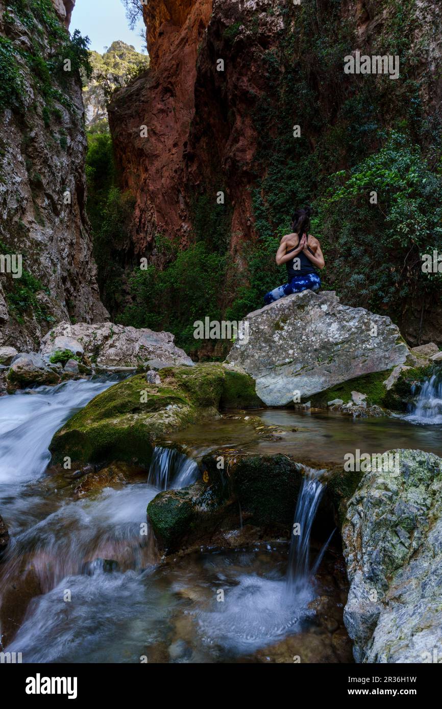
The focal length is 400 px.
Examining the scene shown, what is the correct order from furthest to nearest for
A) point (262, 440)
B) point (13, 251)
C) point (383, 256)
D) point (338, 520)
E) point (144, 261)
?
point (144, 261) > point (13, 251) > point (383, 256) > point (262, 440) > point (338, 520)

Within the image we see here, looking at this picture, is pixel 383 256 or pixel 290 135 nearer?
pixel 383 256

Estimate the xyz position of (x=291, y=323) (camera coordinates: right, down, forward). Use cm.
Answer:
(120, -53, 686)

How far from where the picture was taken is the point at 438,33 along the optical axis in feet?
34.6

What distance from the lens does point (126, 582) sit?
319 cm

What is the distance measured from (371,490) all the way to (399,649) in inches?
39.4

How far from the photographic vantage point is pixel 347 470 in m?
3.03

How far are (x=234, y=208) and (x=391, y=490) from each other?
59.0 ft

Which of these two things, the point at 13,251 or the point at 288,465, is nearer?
the point at 288,465

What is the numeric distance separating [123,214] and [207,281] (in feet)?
41.4

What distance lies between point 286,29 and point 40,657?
2064 centimetres

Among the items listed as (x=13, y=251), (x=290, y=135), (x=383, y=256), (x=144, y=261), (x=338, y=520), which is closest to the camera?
(x=338, y=520)

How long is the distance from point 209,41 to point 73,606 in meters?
22.1

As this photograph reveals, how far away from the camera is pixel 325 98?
47.2 ft

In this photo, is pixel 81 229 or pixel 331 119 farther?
pixel 81 229

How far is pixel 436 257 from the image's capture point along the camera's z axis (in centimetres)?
937

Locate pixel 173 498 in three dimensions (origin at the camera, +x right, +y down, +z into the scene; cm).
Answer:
(-41, 124, 348)

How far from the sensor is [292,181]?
1578 centimetres

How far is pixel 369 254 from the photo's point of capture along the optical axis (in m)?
11.0

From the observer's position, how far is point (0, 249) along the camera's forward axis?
1237cm

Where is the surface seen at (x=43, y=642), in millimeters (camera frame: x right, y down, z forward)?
(-1172, 1904, 2660)

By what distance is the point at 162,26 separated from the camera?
84.9ft
